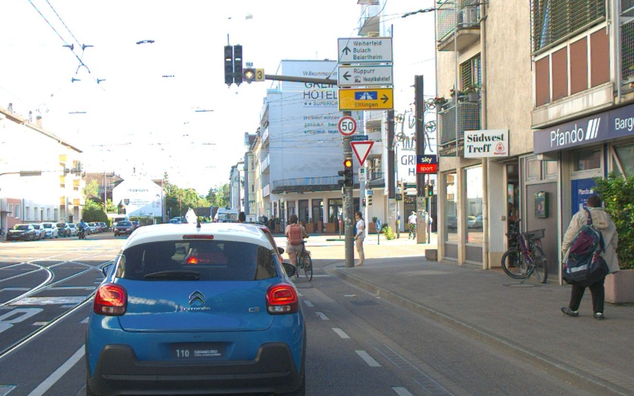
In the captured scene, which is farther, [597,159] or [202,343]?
[597,159]

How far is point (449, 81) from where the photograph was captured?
22510mm

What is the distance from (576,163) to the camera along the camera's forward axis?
14914 millimetres

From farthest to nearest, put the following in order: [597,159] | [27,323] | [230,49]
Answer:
1. [230,49]
2. [597,159]
3. [27,323]

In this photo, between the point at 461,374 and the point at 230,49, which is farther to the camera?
the point at 230,49

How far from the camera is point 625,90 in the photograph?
11.7 meters

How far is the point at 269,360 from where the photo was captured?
5470 mm

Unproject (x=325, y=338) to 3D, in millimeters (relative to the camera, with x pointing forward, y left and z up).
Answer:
(10101, -111, -1774)

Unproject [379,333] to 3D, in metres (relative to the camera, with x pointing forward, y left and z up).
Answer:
(10.64, -0.87, -1.80)

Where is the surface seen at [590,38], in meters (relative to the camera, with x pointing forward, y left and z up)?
(12.81, -4.48, 2.49)

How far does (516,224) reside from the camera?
16.5 meters

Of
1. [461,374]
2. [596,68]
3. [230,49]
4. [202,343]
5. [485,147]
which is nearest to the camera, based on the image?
[202,343]

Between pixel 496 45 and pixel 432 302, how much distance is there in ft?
26.7

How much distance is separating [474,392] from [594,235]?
4028mm

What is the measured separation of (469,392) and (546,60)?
9037 mm

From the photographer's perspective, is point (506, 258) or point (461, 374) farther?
point (506, 258)

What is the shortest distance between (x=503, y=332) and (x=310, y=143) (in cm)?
6534

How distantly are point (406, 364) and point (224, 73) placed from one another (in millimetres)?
16016

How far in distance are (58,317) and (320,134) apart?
63238 mm

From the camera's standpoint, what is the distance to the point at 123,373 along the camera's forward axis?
5368mm

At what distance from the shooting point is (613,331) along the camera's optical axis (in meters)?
9.10

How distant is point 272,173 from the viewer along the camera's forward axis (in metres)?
74.1

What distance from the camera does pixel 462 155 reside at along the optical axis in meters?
21.2
